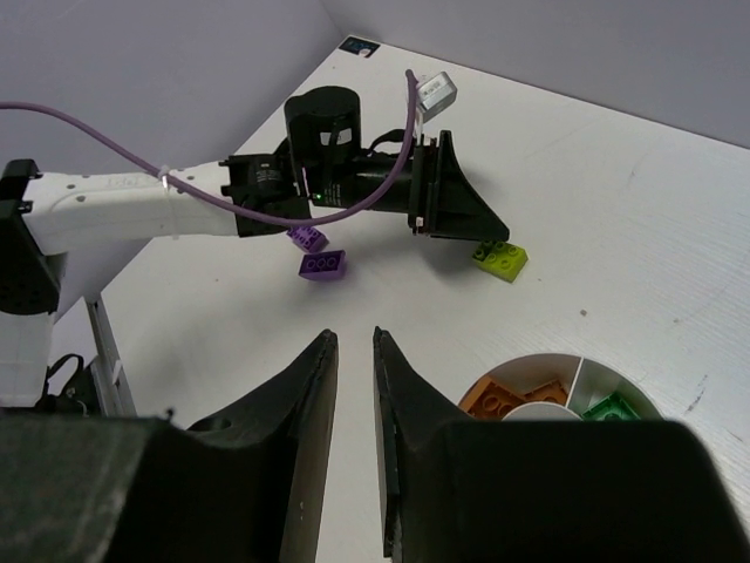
### Looking at this photo, which side of the purple brick seen at (324,266) holds the green lego seen at (613,407), right or left?
A. right B. left
A.

### Which would a vertical shutter slit moving right-to-left across the frame expose first, the purple brick seen at (324,266) or the green lego seen at (613,407)?
A. the purple brick B. the green lego
B.

### If you moved straight from the lens to each object at the same pace, which trip, to the green lego seen at (613,407) or the purple brick seen at (324,266), would be slower?
A. the purple brick B. the green lego
A.

